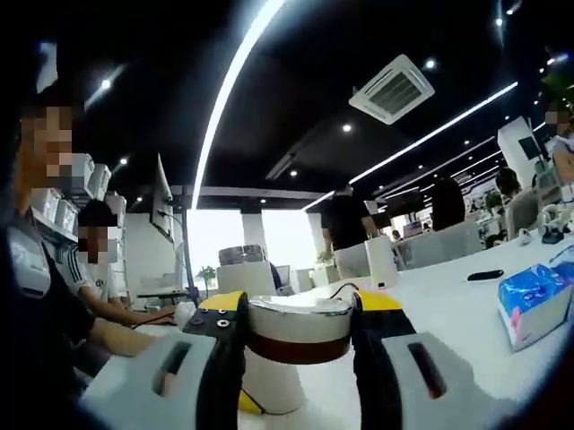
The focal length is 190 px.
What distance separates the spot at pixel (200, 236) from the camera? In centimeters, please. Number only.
401.1
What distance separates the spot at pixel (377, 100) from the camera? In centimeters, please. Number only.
198.4
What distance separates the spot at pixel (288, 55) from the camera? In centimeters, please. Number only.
158.1
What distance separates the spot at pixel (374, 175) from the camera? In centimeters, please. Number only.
477.9
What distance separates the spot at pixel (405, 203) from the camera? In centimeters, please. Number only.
254.9
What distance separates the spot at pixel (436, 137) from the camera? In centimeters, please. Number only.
329.3
